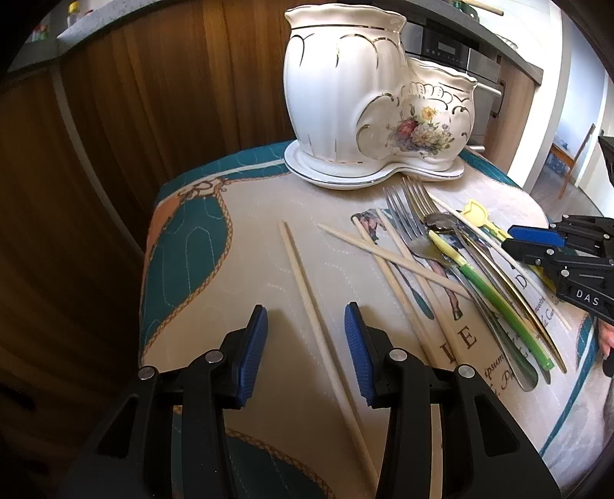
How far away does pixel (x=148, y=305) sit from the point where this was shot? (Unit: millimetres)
Maybe 127 millimetres.

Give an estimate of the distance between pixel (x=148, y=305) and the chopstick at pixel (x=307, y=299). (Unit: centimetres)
It's about 10.5 centimetres.

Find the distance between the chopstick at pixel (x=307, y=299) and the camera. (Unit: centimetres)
I'd say 13.1 centimetres.

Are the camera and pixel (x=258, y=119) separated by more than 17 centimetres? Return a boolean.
True

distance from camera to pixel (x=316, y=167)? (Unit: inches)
7.0 inches or so.

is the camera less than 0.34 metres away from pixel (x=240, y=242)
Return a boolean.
True

